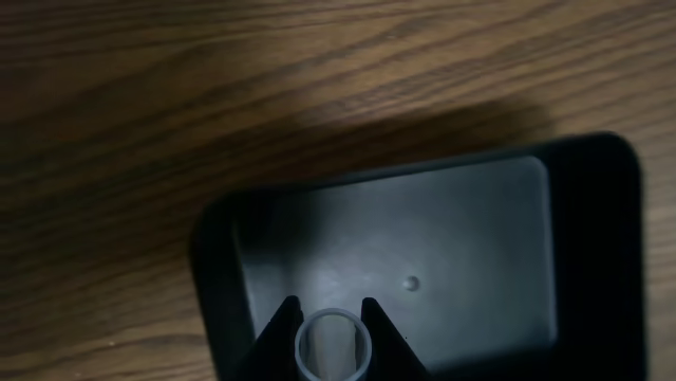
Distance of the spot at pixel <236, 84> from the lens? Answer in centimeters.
15.4 cm

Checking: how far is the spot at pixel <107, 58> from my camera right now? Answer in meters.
0.145 m

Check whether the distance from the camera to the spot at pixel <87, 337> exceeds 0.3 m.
nope

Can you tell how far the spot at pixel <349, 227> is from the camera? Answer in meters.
0.166 m

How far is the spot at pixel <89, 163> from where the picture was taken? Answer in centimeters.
14.8 cm

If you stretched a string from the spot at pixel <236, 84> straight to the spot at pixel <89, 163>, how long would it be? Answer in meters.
0.072 m

